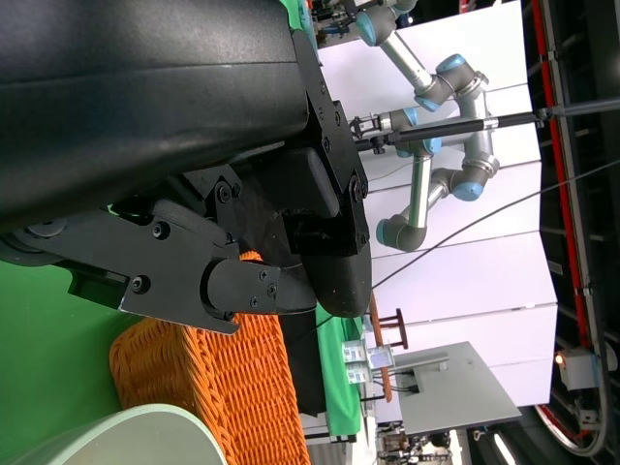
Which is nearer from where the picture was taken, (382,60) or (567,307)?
(382,60)

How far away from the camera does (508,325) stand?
7.065 feet

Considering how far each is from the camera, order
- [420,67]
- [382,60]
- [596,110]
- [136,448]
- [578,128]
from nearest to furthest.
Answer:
1. [136,448]
2. [596,110]
3. [420,67]
4. [382,60]
5. [578,128]

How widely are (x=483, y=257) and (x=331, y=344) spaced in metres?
1.513

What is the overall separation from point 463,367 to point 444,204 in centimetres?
92.9

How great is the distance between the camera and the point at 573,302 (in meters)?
4.414

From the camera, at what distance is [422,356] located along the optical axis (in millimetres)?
1574

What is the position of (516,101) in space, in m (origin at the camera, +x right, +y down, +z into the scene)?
(1.118, -0.737, 2.089)

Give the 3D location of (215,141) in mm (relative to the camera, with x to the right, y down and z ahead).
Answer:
(-21, -19, 77)

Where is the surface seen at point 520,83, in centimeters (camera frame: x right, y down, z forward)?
(112.6, -82.5, 206.2)

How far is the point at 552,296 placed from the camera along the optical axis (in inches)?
83.04

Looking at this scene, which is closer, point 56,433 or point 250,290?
point 250,290

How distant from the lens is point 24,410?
0.205 meters

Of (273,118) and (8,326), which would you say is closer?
(273,118)

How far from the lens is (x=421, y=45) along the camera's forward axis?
1988 mm

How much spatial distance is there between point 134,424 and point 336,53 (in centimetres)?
207.6

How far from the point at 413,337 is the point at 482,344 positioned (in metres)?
0.407

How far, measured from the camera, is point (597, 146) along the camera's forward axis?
4108 millimetres

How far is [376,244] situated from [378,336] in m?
1.192

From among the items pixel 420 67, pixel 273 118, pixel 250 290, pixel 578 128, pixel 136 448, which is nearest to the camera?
pixel 273 118

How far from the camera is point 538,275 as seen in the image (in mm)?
2100

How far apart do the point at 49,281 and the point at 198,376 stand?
112 millimetres

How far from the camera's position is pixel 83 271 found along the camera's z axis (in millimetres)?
82
